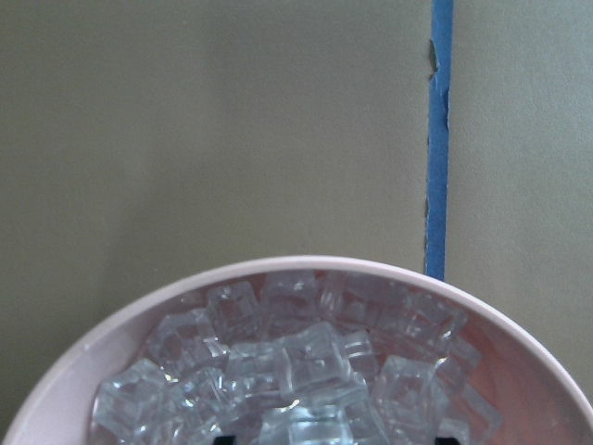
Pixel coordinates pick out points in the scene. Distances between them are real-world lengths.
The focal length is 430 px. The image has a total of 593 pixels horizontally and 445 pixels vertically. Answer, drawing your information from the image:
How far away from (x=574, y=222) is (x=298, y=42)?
166mm

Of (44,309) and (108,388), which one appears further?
(44,309)

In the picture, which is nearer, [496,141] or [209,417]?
[209,417]

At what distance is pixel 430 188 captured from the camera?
0.216 metres

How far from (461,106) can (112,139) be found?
0.174m

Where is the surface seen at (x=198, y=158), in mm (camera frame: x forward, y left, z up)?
(215, 50, 32)

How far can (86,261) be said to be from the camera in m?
0.221

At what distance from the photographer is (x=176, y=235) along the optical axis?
219 mm

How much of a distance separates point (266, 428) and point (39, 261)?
0.481ft

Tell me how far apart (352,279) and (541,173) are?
128 mm

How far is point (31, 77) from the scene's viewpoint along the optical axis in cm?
21.0

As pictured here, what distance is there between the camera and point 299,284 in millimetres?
171

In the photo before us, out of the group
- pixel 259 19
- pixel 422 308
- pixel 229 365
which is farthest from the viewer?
pixel 259 19

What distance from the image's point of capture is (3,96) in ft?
0.693

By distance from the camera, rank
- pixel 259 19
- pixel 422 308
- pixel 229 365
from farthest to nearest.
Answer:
pixel 259 19, pixel 229 365, pixel 422 308

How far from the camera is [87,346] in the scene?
122 millimetres

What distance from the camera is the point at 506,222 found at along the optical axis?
21.9cm

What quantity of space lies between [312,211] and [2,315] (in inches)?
6.77

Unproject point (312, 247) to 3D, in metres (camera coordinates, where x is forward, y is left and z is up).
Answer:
(0.220, -0.008, -0.013)

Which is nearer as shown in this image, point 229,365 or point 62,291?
point 229,365

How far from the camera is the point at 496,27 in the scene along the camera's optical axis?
0.680ft

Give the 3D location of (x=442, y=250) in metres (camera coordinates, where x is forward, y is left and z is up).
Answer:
(0.220, -0.074, -0.015)

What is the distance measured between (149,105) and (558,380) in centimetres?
20.2
